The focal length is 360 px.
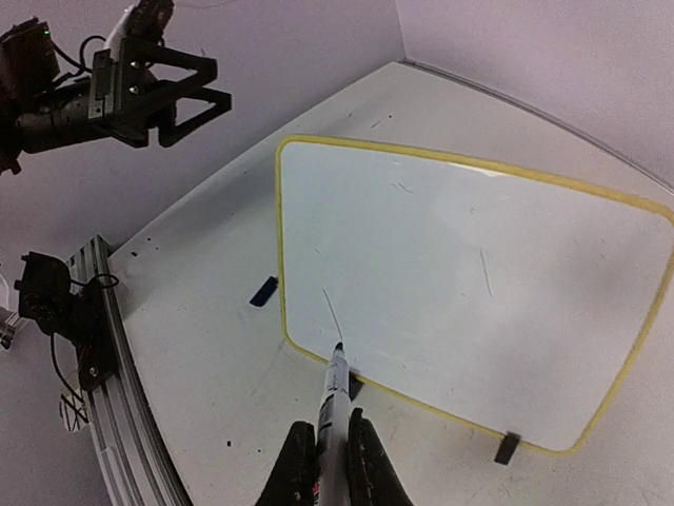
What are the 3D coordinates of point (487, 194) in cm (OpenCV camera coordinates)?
(9.6, -3.6, 20.4)

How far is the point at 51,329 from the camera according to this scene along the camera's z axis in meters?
0.383

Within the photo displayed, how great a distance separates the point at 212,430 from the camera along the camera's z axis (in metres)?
0.353

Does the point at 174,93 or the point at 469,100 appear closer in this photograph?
the point at 174,93

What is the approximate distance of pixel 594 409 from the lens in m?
0.198

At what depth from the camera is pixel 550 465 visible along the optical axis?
243 millimetres

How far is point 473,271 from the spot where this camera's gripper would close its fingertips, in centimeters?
16.8

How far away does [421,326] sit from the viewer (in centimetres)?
26.7

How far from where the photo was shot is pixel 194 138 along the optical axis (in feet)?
1.942

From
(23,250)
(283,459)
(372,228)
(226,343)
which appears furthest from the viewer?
(23,250)

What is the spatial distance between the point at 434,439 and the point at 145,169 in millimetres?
591

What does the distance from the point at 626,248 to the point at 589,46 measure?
405 millimetres

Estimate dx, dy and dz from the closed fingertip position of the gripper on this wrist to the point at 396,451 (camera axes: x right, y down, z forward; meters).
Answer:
(0.059, 0.130, 0.201)

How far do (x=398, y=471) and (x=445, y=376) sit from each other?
4.12 inches

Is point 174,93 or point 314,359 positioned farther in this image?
point 314,359

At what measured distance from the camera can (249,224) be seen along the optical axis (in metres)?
0.521

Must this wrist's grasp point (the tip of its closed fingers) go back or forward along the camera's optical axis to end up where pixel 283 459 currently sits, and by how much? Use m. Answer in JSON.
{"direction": "back", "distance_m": 0.022}

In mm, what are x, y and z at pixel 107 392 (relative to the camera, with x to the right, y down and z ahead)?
(-299, 187, 404)

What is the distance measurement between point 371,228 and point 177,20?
0.477 metres

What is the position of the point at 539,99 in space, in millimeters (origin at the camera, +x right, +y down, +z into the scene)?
(358, -262, 509)

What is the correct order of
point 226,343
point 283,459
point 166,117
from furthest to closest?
point 226,343
point 166,117
point 283,459

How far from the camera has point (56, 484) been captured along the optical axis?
1.104 ft

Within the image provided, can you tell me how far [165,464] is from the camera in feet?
1.114

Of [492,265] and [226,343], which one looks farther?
[226,343]

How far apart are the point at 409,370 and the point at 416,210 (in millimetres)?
137

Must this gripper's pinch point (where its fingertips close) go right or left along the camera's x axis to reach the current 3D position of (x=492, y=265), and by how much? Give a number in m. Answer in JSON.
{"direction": "right", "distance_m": 0.102}
